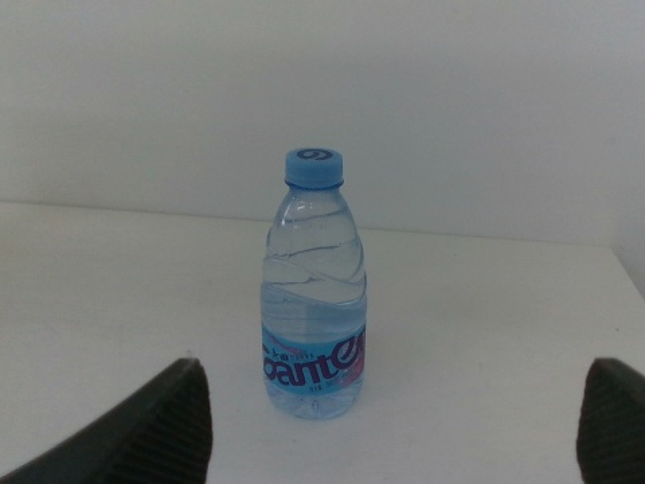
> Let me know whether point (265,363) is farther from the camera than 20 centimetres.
yes
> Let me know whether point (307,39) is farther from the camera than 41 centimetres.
yes
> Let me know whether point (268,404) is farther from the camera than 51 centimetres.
no
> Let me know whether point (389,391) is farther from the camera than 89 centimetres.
no
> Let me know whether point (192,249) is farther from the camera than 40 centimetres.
yes
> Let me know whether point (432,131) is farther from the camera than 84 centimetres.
no
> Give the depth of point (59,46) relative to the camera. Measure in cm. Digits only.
62.2
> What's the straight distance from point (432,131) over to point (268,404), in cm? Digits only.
32.7
